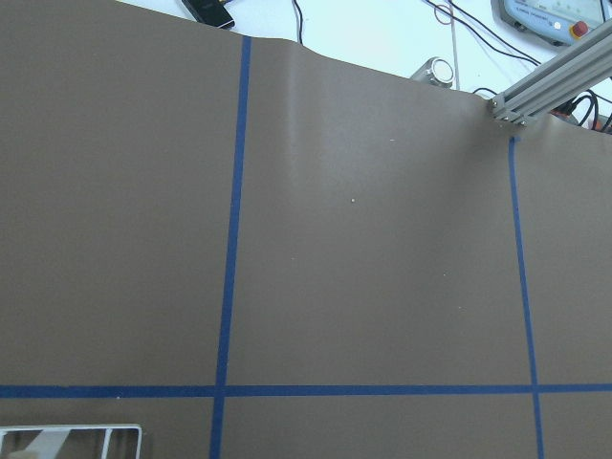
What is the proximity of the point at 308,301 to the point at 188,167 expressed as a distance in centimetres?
19.0

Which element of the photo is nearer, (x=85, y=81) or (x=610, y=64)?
(x=85, y=81)

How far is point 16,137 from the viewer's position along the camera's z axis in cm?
41.3

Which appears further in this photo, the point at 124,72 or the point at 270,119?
the point at 270,119

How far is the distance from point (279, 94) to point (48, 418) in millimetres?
400

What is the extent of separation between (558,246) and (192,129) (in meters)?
0.524

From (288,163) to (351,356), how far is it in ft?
0.739

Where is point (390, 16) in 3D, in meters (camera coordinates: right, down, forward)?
(0.144, -0.367, 0.758)

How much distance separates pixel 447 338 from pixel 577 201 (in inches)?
12.89

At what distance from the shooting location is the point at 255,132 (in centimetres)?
50.3

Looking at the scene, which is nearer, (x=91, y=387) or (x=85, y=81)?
(x=91, y=387)

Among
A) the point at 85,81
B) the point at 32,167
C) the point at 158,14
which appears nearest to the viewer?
the point at 32,167

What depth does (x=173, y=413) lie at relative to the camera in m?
0.405

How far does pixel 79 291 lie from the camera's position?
40.1 cm

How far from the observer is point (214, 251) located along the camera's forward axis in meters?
0.454

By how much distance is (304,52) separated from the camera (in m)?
0.552

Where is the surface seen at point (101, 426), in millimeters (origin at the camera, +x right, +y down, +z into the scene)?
(-173, 165, 374)

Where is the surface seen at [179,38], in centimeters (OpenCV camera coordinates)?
(-14.2, -21.6, 49.6)

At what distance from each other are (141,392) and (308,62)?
41.5 centimetres

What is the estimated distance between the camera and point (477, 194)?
600 mm

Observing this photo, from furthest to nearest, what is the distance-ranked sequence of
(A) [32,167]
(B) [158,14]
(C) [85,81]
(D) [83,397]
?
(B) [158,14] > (C) [85,81] > (A) [32,167] > (D) [83,397]

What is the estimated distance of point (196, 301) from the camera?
43.6 centimetres

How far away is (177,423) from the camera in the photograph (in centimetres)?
40.4
